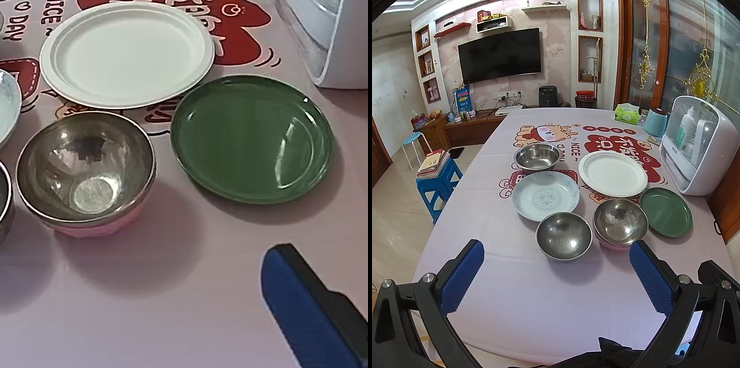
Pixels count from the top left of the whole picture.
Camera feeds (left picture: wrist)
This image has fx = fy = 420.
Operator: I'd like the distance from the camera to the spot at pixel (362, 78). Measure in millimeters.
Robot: 465 millimeters
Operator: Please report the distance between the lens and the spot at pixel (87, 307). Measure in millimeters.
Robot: 336 millimeters
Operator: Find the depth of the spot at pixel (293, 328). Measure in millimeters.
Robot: 106 millimeters
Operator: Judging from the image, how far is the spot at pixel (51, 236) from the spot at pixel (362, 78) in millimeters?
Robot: 392 millimeters
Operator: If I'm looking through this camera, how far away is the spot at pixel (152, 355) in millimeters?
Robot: 318 millimeters
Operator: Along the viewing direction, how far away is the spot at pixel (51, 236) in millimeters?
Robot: 376 millimeters
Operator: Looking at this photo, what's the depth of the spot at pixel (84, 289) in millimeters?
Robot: 347 millimeters
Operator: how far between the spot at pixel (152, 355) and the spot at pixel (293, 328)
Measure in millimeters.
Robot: 239 millimeters
